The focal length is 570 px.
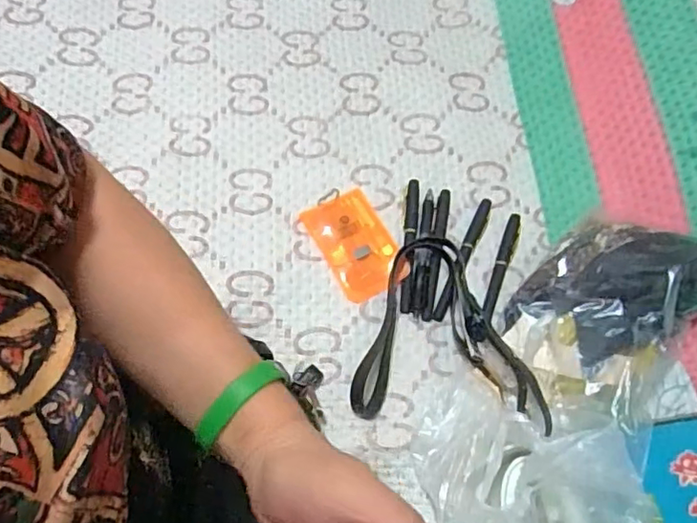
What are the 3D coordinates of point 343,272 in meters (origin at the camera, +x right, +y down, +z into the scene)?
(-0.007, 0.011, 0.562)

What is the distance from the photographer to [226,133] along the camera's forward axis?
60.6 centimetres

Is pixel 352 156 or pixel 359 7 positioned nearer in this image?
pixel 352 156

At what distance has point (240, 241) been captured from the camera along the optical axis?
0.55 meters

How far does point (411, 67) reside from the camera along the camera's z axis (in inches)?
26.53

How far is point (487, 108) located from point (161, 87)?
362 mm

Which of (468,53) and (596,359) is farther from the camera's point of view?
(468,53)

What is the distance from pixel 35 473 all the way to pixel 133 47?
1.823 ft

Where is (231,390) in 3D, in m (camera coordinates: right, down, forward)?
(-0.064, 0.070, 0.303)

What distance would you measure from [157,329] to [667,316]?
42.4 centimetres

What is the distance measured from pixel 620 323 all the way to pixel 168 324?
1.271 feet

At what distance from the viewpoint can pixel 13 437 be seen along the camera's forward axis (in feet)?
0.63

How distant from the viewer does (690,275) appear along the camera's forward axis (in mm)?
506

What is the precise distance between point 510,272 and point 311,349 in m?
0.22

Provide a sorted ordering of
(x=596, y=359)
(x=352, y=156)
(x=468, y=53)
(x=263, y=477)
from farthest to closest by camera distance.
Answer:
1. (x=468, y=53)
2. (x=352, y=156)
3. (x=596, y=359)
4. (x=263, y=477)

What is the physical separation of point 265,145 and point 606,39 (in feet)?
1.28

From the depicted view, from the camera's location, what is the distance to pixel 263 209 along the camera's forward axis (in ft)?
1.89

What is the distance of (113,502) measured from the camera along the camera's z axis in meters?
0.25

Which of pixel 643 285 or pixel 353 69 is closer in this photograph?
pixel 643 285

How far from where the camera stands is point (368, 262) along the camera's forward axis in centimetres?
56.6

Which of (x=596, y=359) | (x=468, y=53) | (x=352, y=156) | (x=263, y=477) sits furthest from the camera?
(x=468, y=53)

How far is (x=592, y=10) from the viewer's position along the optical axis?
2.244 ft

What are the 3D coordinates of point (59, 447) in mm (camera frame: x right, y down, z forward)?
(-112, 72, 207)
